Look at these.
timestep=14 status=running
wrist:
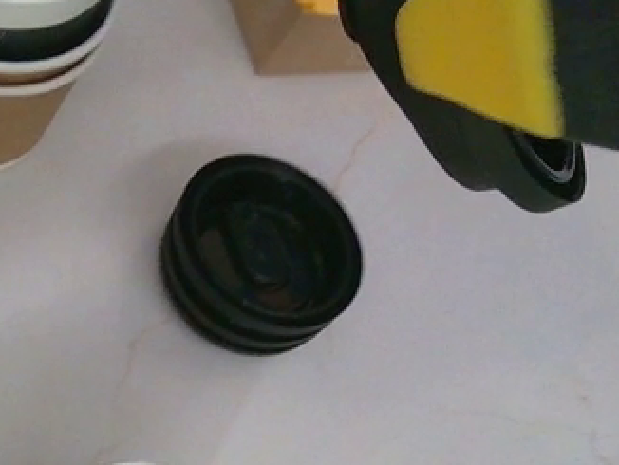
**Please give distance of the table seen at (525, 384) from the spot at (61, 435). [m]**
Roughly 0.261m

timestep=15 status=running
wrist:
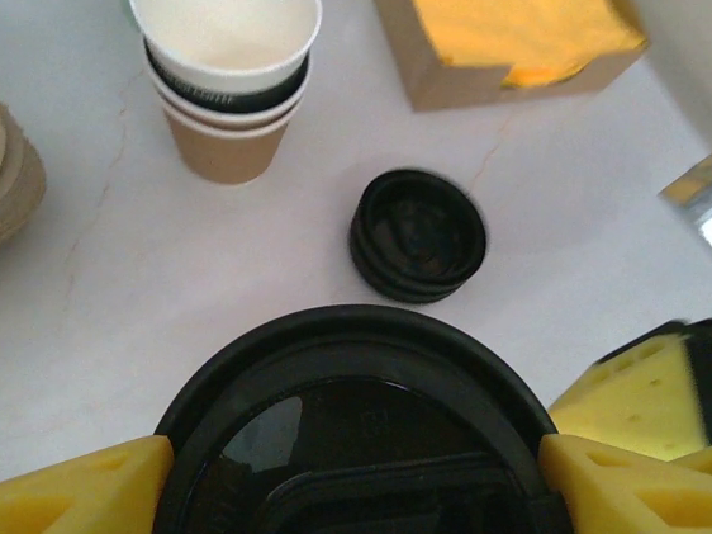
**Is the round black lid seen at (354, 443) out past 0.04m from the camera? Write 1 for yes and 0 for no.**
1

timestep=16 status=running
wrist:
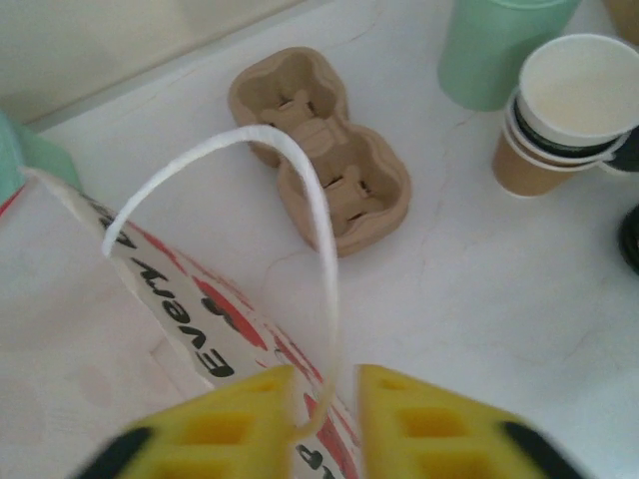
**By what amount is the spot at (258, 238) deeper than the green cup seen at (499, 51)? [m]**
Roughly 0.076m

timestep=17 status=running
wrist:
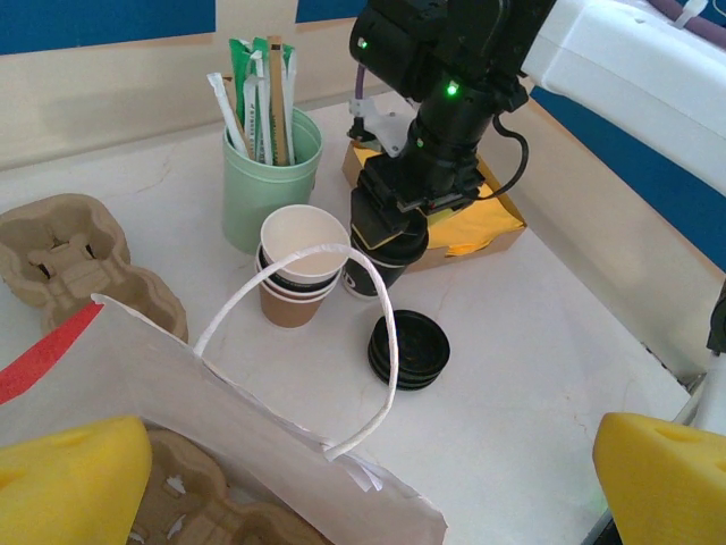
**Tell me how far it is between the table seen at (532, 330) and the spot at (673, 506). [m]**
Roughly 0.578m

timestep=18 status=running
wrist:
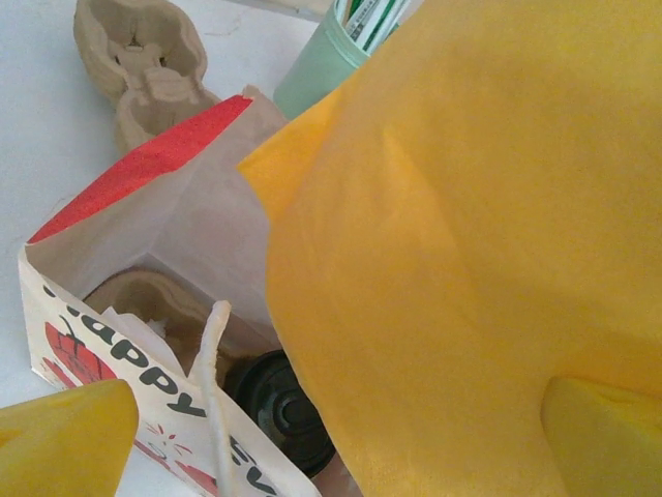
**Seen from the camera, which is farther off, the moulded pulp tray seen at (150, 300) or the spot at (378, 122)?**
The moulded pulp tray seen at (150, 300)

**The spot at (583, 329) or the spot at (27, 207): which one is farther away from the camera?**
The spot at (27, 207)

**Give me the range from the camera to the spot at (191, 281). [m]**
Roughly 0.344m

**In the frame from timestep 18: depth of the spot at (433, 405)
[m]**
Roughly 0.121m

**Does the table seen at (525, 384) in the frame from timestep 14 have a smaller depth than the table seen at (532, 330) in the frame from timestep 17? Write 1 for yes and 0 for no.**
1

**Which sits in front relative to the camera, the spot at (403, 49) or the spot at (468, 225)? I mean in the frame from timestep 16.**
The spot at (468, 225)

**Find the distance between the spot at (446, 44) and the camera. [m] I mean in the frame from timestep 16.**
Roughly 0.399m

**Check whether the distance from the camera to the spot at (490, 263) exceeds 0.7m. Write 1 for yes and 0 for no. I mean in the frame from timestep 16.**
0

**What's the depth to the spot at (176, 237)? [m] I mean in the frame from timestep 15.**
Roughly 0.327m

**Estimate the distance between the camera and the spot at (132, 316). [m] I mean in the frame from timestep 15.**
Roughly 0.305m

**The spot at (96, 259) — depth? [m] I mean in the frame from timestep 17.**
Roughly 0.465m

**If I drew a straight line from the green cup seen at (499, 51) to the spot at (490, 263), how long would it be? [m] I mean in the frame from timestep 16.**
Roughly 0.195m

